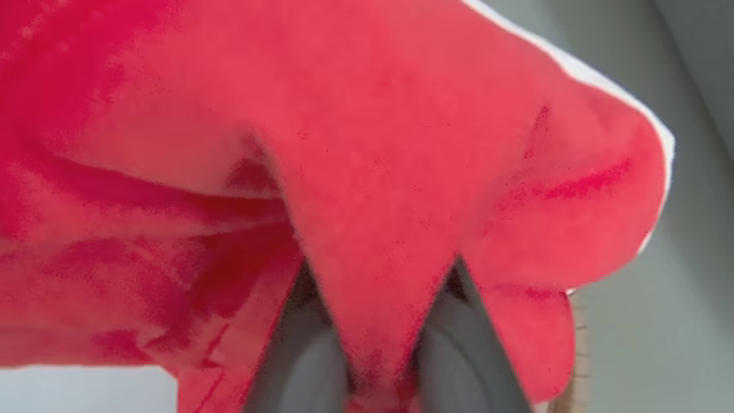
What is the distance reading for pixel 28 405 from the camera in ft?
0.76

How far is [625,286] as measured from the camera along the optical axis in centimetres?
41.6

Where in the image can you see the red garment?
(242, 89)

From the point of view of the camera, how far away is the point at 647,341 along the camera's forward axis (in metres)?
0.41

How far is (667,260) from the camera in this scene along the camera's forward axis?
430 mm

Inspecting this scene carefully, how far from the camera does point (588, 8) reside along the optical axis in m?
0.43

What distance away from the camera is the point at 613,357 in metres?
0.41

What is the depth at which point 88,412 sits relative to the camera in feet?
0.77
